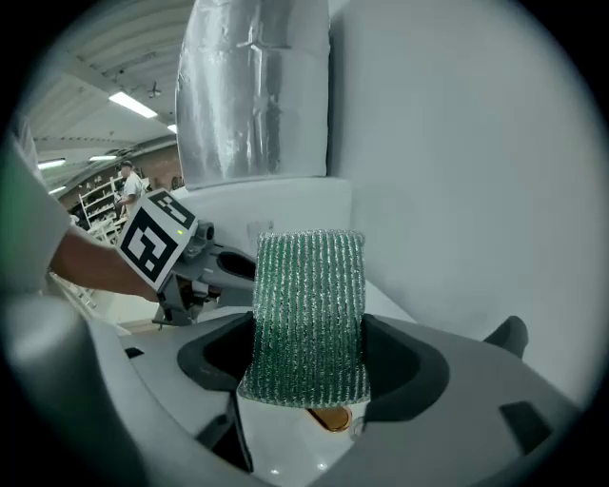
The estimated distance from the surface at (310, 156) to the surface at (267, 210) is 18.6cm.
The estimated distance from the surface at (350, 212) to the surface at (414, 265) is 22.0cm.
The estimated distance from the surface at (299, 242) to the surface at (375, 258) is 32.8cm.
